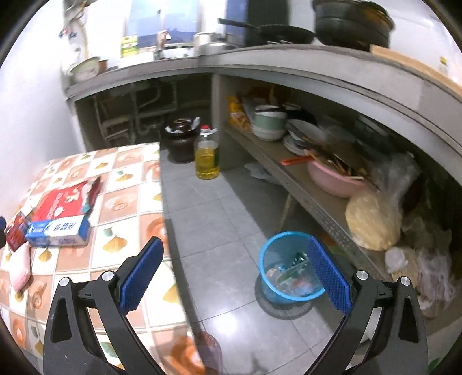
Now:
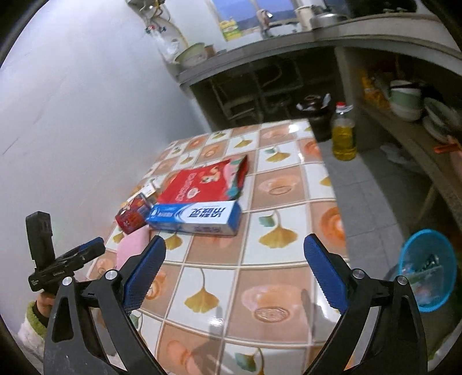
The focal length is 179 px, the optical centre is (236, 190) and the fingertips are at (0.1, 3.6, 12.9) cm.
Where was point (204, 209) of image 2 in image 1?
[63, 223]
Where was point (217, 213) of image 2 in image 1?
[71, 226]
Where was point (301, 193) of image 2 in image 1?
[134, 208]
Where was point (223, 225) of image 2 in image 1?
[76, 236]
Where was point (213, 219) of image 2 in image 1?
[68, 231]
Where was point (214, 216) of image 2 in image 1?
[69, 228]
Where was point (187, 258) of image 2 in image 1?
[56, 268]
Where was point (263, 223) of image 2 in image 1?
[106, 234]
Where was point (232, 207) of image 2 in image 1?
[81, 221]
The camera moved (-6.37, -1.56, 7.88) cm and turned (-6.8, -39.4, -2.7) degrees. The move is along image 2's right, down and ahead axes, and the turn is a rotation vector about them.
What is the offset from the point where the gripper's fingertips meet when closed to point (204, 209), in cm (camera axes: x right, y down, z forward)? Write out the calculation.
In image 1: (63, 223)
Lens distortion: too large to triangulate
Depth by eye ≈ 29.0 cm
Right of the camera = (x - centre x) × depth / focal length = (204 - 236) × 29.0 / 179 = -5.2 cm
Down from the camera = (y - centre y) × depth / focal length = (209 - 190) × 29.0 / 179 = 3.1 cm
Offset = (right, down, depth) - fingertips = (-5.2, 3.1, 29.0) - (0.1, 3.6, 12.9) = (-5.3, -0.5, 16.1) cm
Would closing now pinch that exact spot? no
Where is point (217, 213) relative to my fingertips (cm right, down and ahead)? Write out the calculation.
In image 1: (71, 226)
Lens distortion: too large to triangulate
Depth by eye ≈ 27.2 cm
Right of the camera = (x - centre x) × depth / focal length = (217 - 236) × 27.2 / 179 = -2.9 cm
Down from the camera = (y - centre y) × depth / focal length = (213 - 190) × 27.2 / 179 = 3.5 cm
Offset = (right, down, depth) - fingertips = (-2.9, 3.5, 27.2) - (0.1, 3.6, 12.9) = (-3.0, -0.1, 14.3) cm
Would closing now pinch that exact spot? no
